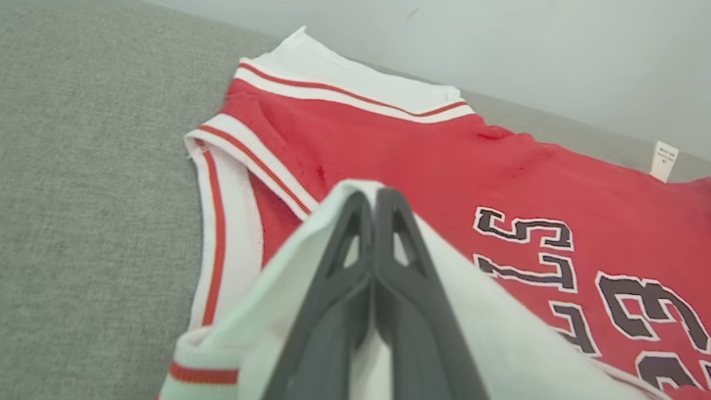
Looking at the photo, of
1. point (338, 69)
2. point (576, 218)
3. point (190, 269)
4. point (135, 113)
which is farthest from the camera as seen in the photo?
point (338, 69)

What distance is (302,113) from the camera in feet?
0.834

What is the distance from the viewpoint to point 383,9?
506mm

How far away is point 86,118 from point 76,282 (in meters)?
0.086

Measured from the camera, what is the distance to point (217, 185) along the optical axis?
0.205m

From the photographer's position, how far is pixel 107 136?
0.206 meters

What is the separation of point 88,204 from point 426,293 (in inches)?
5.89

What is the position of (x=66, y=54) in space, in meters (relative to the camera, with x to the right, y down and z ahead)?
(-0.144, -0.073, 0.237)

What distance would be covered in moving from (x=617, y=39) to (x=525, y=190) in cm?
41.6

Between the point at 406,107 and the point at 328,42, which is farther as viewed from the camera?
the point at 328,42

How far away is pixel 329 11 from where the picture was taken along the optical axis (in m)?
0.496

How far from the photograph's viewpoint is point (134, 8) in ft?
1.033

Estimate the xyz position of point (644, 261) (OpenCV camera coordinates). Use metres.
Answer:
(0.183, 0.039, 0.294)

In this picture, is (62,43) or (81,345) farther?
(62,43)

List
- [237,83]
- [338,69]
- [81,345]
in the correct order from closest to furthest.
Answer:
1. [81,345]
2. [237,83]
3. [338,69]

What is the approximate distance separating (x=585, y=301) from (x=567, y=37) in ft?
1.445

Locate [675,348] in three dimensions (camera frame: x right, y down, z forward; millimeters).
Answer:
(170, 79, 245)

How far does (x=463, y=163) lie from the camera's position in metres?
0.295

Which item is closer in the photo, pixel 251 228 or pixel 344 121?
pixel 251 228

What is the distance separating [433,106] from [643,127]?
54.2cm

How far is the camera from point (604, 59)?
1.997 ft

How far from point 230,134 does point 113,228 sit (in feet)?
0.219

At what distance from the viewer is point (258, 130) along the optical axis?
22.8 centimetres
